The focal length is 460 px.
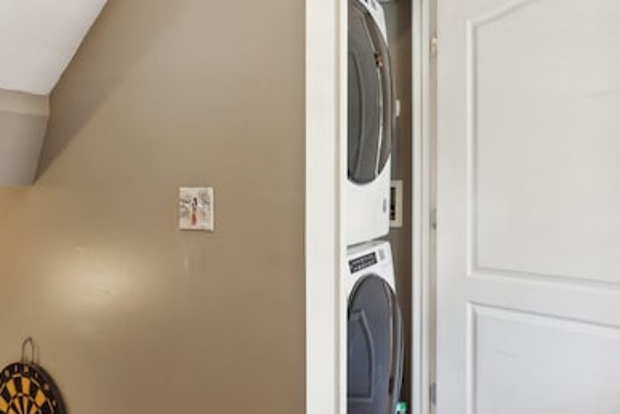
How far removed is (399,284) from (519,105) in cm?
96

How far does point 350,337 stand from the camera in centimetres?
143

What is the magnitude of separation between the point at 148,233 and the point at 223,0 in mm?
630

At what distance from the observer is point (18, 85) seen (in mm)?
1366

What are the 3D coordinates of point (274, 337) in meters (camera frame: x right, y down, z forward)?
(-0.08, 0.29, 1.05)

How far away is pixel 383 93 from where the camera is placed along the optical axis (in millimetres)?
1662

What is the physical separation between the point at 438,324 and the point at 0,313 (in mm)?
1618

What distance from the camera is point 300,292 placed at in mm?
1011

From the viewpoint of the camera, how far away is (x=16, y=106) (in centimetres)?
139

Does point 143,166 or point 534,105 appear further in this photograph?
point 534,105

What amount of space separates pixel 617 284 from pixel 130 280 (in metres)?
1.55

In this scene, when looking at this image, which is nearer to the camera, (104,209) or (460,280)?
(104,209)

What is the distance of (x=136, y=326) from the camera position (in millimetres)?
1288

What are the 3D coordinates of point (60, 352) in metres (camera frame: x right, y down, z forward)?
(-0.76, 0.44, 1.47)

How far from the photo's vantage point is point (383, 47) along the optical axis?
1684mm

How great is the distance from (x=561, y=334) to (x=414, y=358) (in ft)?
2.09

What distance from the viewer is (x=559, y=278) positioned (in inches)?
63.7

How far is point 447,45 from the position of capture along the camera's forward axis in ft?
6.03

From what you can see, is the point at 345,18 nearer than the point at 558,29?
Yes

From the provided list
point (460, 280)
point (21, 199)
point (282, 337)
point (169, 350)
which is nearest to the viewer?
point (282, 337)

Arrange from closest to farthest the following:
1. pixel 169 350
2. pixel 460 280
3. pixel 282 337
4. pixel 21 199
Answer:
1. pixel 282 337
2. pixel 169 350
3. pixel 21 199
4. pixel 460 280

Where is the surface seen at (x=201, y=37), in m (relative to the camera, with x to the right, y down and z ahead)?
(-0.27, -0.42, 1.14)

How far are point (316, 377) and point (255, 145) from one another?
55cm
